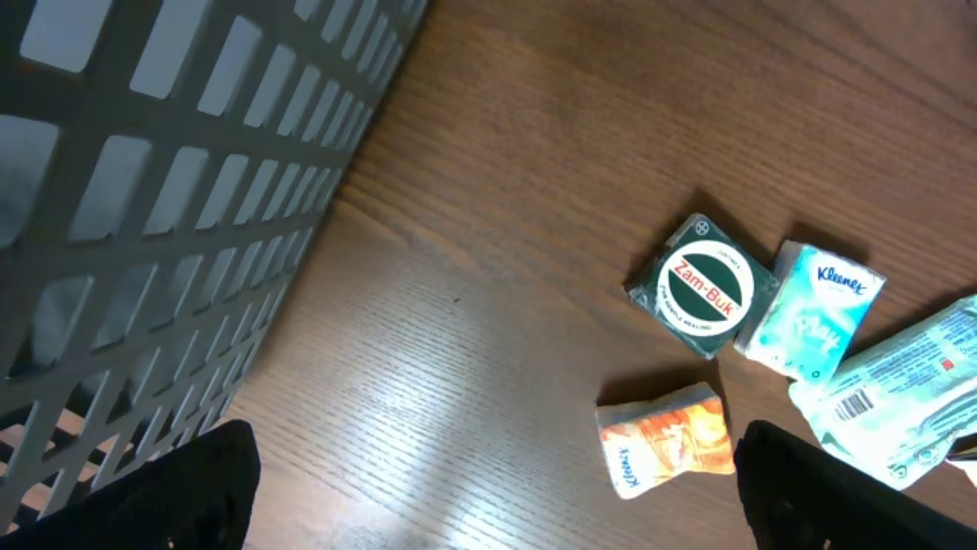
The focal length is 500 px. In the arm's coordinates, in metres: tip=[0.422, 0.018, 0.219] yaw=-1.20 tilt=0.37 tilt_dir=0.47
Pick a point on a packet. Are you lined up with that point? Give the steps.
Packet: pixel (890, 413)
Going straight down, the gripper lands at: (504, 296)
Gap right in the picture: about 0.226 m
Gap up in the picture: about -0.062 m
Picture right, in the arm's axes = (cos(yaw), sin(yaw)) = (cos(-1.20), sin(-1.20)) = (0.362, -0.932)
Picture up, in the arm's axes = (-sin(yaw), cos(yaw)) = (0.932, 0.362)
Move = gap right * picture right + gap up * picture up = 0.226 * (0.362, -0.932) + (-0.062) * (0.932, 0.362) = (0.024, -0.233) m
New position = tip + move = (0.422, 0.018) + (0.024, -0.233) = (0.446, -0.215) m
Length of the move = sqrt(0.024^2 + (-0.233)^2) = 0.234 m
Lined up (within 0.02 m)? 0.234 >= 0.02, so no
